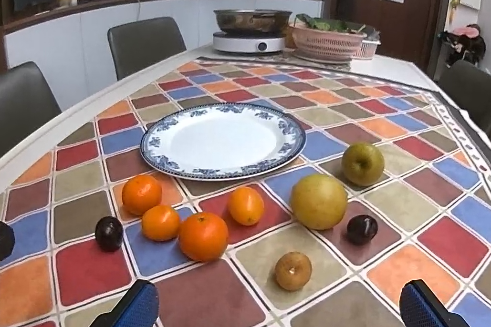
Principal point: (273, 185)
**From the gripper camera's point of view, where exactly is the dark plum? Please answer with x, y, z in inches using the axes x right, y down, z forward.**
(-5.7, 1.3, 8.6)

